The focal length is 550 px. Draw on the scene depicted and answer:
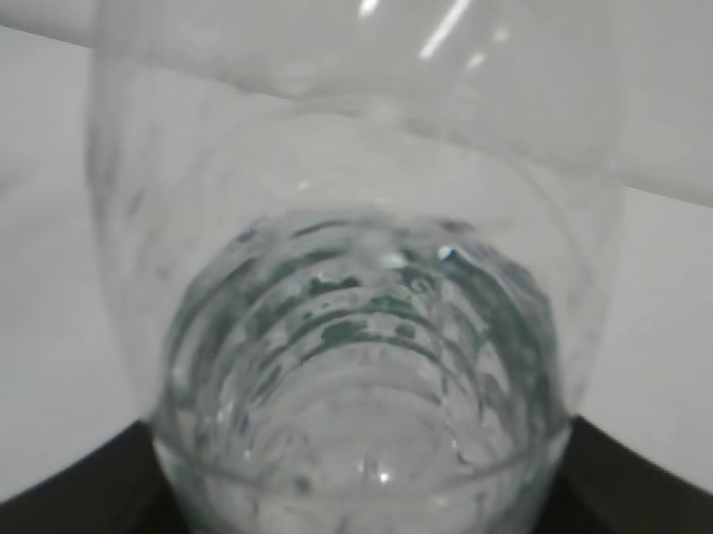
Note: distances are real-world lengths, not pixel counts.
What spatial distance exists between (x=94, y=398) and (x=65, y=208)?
0.181 metres

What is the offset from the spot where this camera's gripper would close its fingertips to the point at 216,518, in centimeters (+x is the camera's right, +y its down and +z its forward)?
(-2.3, 2.1, -2.6)

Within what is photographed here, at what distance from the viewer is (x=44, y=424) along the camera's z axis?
0.246 meters

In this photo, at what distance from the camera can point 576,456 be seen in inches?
2.93

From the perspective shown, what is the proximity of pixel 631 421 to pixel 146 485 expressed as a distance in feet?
0.816

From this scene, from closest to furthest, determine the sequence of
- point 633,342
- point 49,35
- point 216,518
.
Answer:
point 216,518 < point 633,342 < point 49,35

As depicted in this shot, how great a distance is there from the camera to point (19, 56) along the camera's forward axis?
0.631m

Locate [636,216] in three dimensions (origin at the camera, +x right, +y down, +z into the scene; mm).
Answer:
(202, -22, 399)

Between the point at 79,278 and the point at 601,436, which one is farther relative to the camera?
the point at 79,278

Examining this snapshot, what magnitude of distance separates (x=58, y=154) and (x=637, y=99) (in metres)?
0.451

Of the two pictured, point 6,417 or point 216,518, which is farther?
point 6,417

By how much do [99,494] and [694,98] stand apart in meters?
0.436

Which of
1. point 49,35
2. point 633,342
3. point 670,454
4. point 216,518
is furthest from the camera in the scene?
point 49,35

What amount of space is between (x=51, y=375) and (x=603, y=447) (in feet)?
0.875

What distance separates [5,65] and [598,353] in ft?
2.160

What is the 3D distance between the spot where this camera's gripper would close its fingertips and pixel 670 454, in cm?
19.7

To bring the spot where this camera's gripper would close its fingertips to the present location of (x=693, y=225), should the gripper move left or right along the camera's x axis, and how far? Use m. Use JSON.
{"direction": "right", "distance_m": 0.240}

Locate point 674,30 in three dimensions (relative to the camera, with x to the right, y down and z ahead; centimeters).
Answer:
(21.0, -14.5, 36.7)

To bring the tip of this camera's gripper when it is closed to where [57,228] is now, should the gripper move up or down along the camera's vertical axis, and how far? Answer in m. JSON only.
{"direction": "up", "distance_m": 0.038}

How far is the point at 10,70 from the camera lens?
595 mm

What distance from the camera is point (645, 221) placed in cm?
39.5

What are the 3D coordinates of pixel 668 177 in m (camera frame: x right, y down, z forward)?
(0.239, -0.054, 0.425)

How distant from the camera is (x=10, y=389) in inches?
10.24

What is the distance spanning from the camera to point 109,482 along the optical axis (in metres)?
0.069

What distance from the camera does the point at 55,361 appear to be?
0.902 ft

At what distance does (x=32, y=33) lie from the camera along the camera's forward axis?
27.57 inches

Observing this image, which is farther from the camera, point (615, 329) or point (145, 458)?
point (615, 329)
